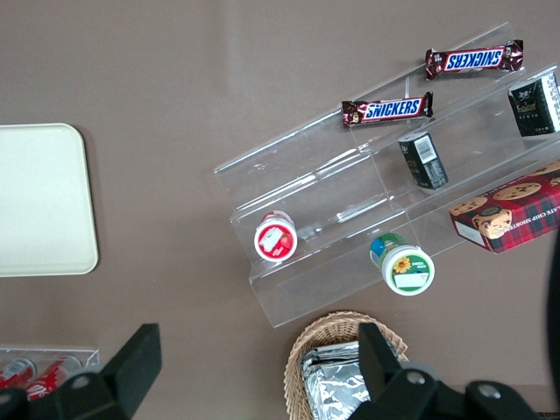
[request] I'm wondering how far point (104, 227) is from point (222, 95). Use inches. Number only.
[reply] 11.8
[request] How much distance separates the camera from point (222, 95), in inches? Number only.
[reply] 21.9
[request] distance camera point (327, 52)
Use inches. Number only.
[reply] 21.3
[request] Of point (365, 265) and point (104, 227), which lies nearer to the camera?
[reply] point (365, 265)
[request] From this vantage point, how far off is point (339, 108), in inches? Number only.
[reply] 21.6
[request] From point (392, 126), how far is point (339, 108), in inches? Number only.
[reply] 3.5
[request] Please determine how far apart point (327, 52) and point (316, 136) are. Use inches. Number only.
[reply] 5.1
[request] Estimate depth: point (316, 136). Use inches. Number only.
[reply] 22.0
